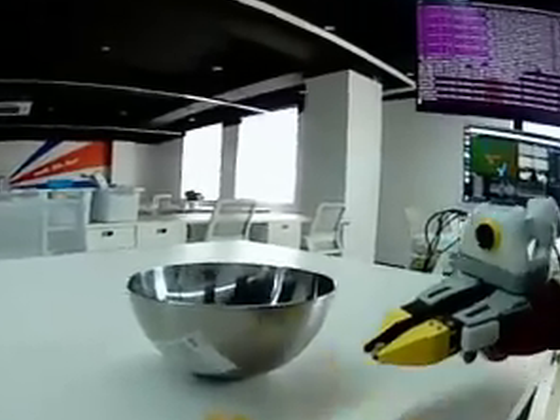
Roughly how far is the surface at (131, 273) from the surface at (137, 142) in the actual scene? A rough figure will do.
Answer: 6.2 meters
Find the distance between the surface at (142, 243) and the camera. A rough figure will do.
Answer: 2.7 meters
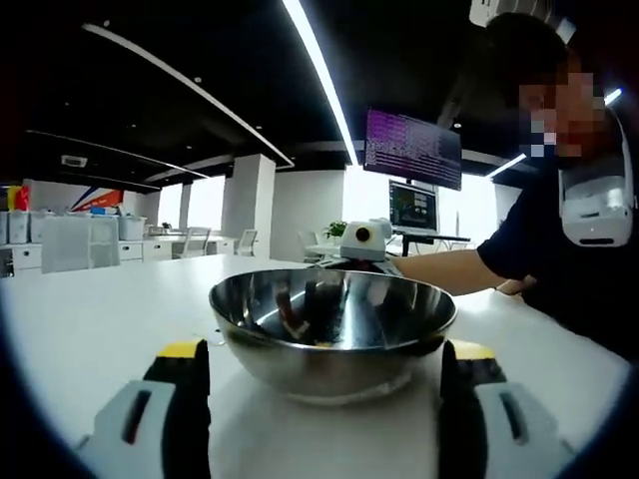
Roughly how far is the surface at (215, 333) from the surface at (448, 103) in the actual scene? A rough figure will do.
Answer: 3.7 meters
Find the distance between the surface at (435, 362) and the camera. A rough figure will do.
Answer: 0.2 meters
